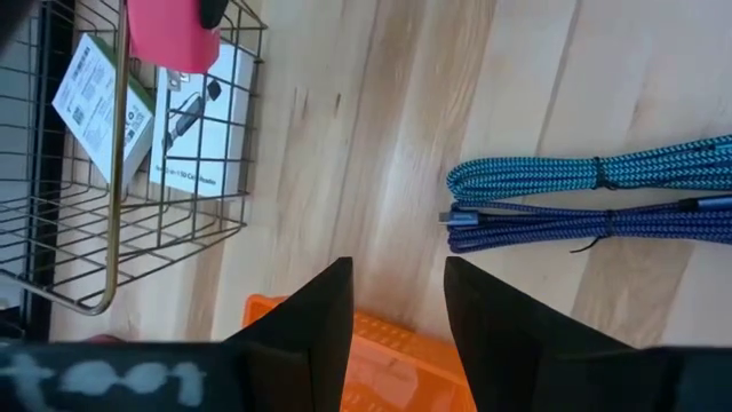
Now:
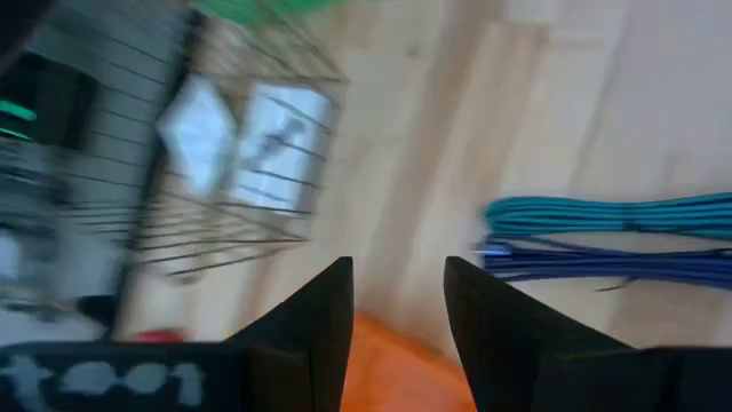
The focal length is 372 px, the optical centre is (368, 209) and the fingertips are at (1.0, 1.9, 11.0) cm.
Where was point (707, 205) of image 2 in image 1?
[682, 155]
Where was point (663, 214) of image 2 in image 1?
[637, 168]
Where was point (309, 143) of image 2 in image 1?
[231, 112]
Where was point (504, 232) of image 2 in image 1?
[470, 199]
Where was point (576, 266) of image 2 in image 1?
[548, 231]
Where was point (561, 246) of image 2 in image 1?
[530, 210]
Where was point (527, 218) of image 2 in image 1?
[494, 181]
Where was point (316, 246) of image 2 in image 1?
[261, 231]
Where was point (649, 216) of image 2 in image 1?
[622, 171]
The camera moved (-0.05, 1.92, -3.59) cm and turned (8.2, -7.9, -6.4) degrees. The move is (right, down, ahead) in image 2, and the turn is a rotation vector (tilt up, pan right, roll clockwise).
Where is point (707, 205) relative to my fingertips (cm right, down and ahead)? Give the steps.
Same point in image 1: (682, 155)
Lens distortion: small
Corrected for the turn = (682, 155) rotated by (-8.2, 7.9, 6.4) degrees = (782, 248)
Shift in x = 782 - 707 = 75 px
Pixels from centre = 782 - 368 = 414 px
Depth = (focal length × move right - pixels from centre × move ahead) / shift = (372 × (-0.05) - 414 × (-3.59)) / 75 = (-18.6 - (-1486.26)) / 75 = 1467.66 / 75 = 19.6 cm
Right of the camera ≈ 18.1 cm
Down from the camera ≈ -0.2 cm
Offset = (right, down, depth) - fingertips = (18.1, -0.2, 19.6) - (1.0, 1.9, 11.0) = (17.1, -2.1, 8.6) cm
If I closed now, would that point be between the fingertips? no
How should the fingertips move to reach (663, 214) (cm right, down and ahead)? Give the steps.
Same point in image 1: (637, 168)
Lens distortion: small
Corrected for the turn = (637, 168) rotated by (-8.2, 7.9, 6.4) degrees = (725, 257)
Shift in x = 725 - 663 = 62 px
Pixels from centre = 725 - 368 = 357 px
Depth = (focal length × move right - pixels from centre × move ahead) / shift = (372 × (-0.05) - 357 × (-3.59)) / 62 = (-18.6 - (-1281.63)) / 62 = 1263.03 / 62 = 20.4 cm
Right of the camera ≈ 16.5 cm
Down from the camera ≈ 0.3 cm
Offset = (right, down, depth) - fingertips = (16.5, 0.3, 20.4) - (1.0, 1.9, 11.0) = (15.5, -1.6, 9.4) cm
If I closed now, would that point be between the fingertips? no
